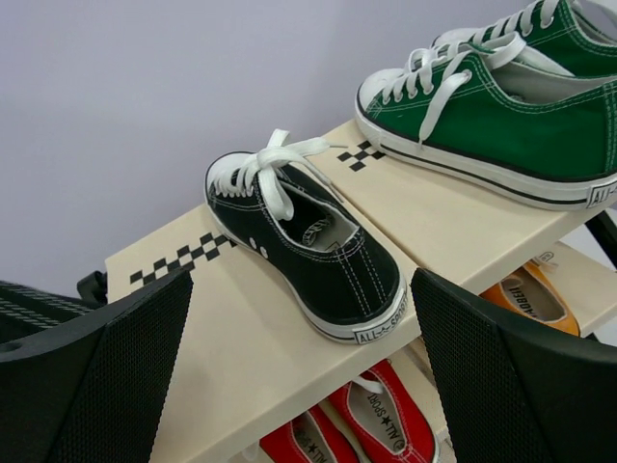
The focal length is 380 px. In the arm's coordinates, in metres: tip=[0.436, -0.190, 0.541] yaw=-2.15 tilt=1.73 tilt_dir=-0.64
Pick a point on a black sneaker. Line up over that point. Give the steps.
Black sneaker: at (345, 282)
Spot straight below the gripper: (360, 386)
Gap right in the image ~ 0.010 m, after correcting for the viewing angle (in raw pixels, the point is left of the landing spot)
Gap up in the image ~ 0.025 m
Image right, in the arm's axes = (cos(yaw), sin(yaw)) = (cos(-2.15), sin(-2.15)) = (-0.547, -0.837)
Image up, in the arm's axes = (-sin(yaw), cos(yaw)) = (0.837, -0.547)
Move = gap right * image right + gap up * image up = 0.010 * (-0.547, -0.837) + 0.025 * (0.837, -0.547) = (0.015, -0.022) m
New position = tip + move = (0.436, -0.190) + (0.015, -0.022) = (0.451, -0.212) m
Length of the move = sqrt(0.015**2 + (-0.022)**2) = 0.027 m
Lined up before moving (within 0.02 m)? 0.027 >= 0.02, so no
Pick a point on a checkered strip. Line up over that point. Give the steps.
Checkered strip: at (210, 243)
Spot straight below the gripper: (360, 386)
Gap right in the image ~ -0.124 m
Gap up in the image ~ 0.160 m
Image right, in the arm's axes = (cos(yaw), sin(yaw)) = (cos(-2.15), sin(-2.15)) = (-0.547, -0.837)
Image up, in the arm's axes = (-sin(yaw), cos(yaw)) = (0.837, -0.547)
Move = gap right * image right + gap up * image up = -0.124 * (-0.547, -0.837) + 0.160 * (0.837, -0.547) = (0.202, 0.016) m
New position = tip + move = (0.436, -0.190) + (0.202, 0.016) = (0.638, -0.174) m
Length of the move = sqrt(0.202**2 + 0.016**2) = 0.203 m
Lined up before moving (within 0.02 m)? 0.203 >= 0.02, so no
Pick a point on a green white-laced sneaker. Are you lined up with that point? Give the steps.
Green white-laced sneaker: at (487, 115)
Spot straight below the gripper: (360, 386)
Gap right in the image ~ 0.121 m
Gap up in the image ~ 0.144 m
Image right, in the arm's axes = (cos(yaw), sin(yaw)) = (cos(-2.15), sin(-2.15)) = (-0.547, -0.837)
Image up, in the arm's axes = (-sin(yaw), cos(yaw)) = (0.837, -0.547)
Move = gap right * image right + gap up * image up = 0.121 * (-0.547, -0.837) + 0.144 * (0.837, -0.547) = (0.054, -0.180) m
New position = tip + move = (0.436, -0.190) + (0.054, -0.180) = (0.490, -0.370) m
Length of the move = sqrt(0.054**2 + (-0.180)**2) = 0.188 m
Lined up (within 0.02 m)? 0.188 >= 0.02, so no
